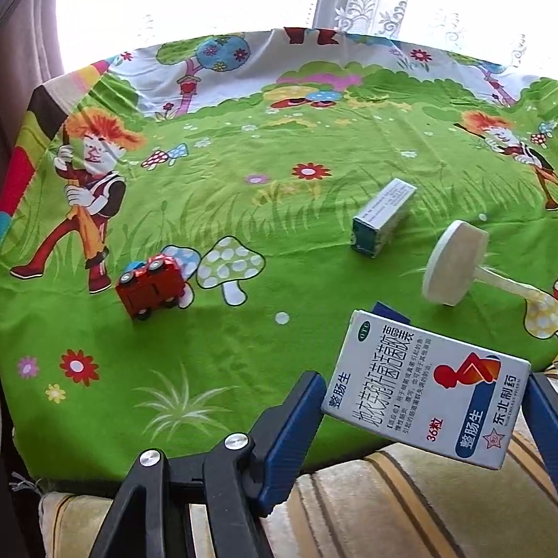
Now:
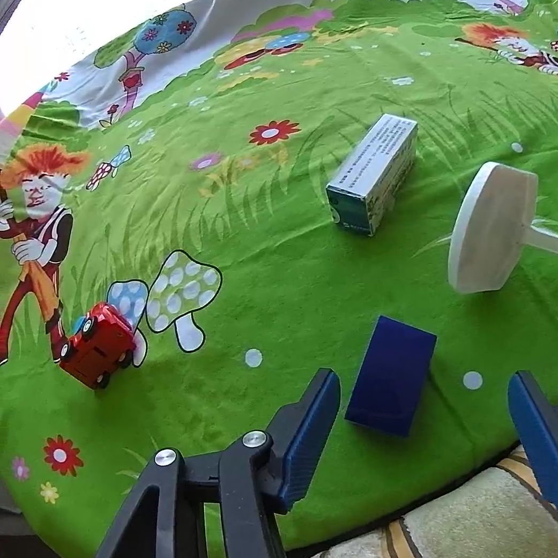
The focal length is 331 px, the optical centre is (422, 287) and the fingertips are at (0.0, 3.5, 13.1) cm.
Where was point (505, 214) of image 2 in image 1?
[464, 257]
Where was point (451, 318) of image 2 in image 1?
[419, 318]
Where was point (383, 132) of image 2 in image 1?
[393, 190]
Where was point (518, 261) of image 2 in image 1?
[468, 289]
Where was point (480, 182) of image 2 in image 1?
[450, 232]
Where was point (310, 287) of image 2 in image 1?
[329, 281]
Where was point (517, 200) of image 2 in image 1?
[473, 249]
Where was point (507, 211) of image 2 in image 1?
[465, 255]
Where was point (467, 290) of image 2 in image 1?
[433, 301]
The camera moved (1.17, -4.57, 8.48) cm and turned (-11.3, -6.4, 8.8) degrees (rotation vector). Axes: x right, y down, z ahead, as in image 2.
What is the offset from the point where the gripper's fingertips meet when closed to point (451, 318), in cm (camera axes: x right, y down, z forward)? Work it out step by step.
Match in image 1: (419, 318)
Lens distortion: small
With the camera's turn undone = (419, 318) rotated by (11.3, 6.4, -8.8) degrees = (456, 250)
Disparity in y = 250 - 318 = -68 px
Pixels from centre = 250 - 287 = -37 px
Depth = (focal length × move down - pixels from centre × move ahead) / disparity = (331 × (-4.57) - (-37) × 8.48) / (-68) = (-1512.67 - (-313.76)) / (-68) = -1198.91 / (-68) = 17.6 cm
Right of the camera = (x - centre x) × depth / focal length = (451 - 422) × 17.6 / 331 = 1.5 cm
Down from the camera = (y - centre y) × depth / focal length = (318 - 287) × 17.6 / 331 = 1.6 cm
From the fingertips = (right, down, depth) - fingertips = (1.5, 1.6, 17.6) - (0.0, 3.5, 13.1) = (1.5, -1.9, 4.5) cm
Between the fingers? no
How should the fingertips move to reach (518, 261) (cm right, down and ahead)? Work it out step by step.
Match in image 1: (468, 289)
Lens distortion: small
With the camera's turn undone = (468, 289) rotated by (11.3, 6.4, -8.8) degrees = (502, 212)
Disparity in y = 212 - 261 = -49 px
Pixels from centre = 212 - 287 = -75 px
Depth = (focal length × move down - pixels from centre × move ahead) / disparity = (331 × (-4.57) - (-75) × 8.48) / (-49) = (-1512.67 - (-636)) / (-49) = -876.67 / (-49) = 17.9 cm
Right of the camera ≈ 5.3 cm
Down from the camera ≈ -1.5 cm
From the fingertips = (right, down, depth) - fingertips = (5.3, -1.5, 17.9) - (0.0, 3.5, 13.1) = (5.3, -5.0, 4.8) cm
Between the fingers? no
